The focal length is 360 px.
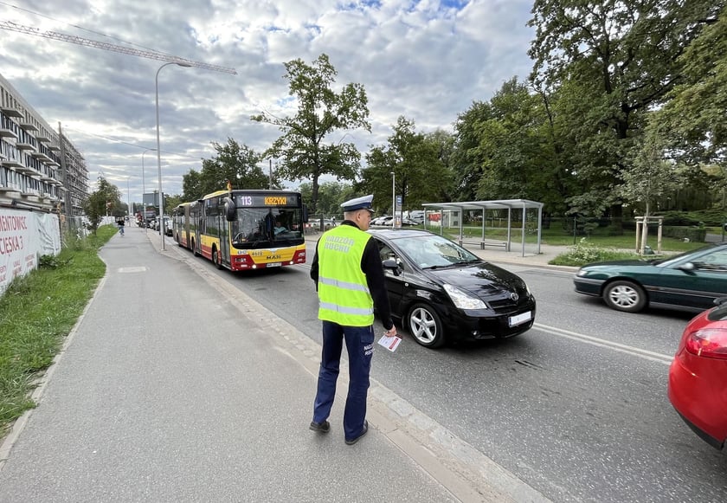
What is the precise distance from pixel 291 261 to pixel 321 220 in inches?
1018

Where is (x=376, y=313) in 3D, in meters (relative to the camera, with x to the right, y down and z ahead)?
(0.21, 1.05, 6.09)

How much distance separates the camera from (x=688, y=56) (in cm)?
1622

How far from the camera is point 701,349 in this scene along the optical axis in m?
2.31

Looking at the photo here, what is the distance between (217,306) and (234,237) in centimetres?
365

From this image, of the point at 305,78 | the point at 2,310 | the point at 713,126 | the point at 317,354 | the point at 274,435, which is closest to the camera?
the point at 274,435

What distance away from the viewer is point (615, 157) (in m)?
22.9

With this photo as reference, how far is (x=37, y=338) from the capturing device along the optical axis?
15.4ft

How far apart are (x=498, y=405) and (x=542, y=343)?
6.33ft

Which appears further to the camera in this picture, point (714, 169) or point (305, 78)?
point (305, 78)

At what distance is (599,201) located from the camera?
24078mm

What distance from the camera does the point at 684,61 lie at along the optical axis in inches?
732

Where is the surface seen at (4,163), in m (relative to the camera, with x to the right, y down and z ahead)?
(-45.40, -11.17, 45.62)

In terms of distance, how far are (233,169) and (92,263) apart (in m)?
39.6

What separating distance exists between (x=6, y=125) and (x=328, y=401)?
6988 cm

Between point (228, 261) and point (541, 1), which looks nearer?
point (228, 261)

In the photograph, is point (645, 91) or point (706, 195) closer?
point (645, 91)

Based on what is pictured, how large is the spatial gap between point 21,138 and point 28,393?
241 feet

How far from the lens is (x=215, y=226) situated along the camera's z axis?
12.0m

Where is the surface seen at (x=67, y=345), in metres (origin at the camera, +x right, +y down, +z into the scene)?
(-3.89, 1.23, 4.74)

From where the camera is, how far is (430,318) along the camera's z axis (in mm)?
4719

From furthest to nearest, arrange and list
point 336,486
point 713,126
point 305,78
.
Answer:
point 305,78 → point 713,126 → point 336,486

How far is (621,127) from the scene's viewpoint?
78.2 feet
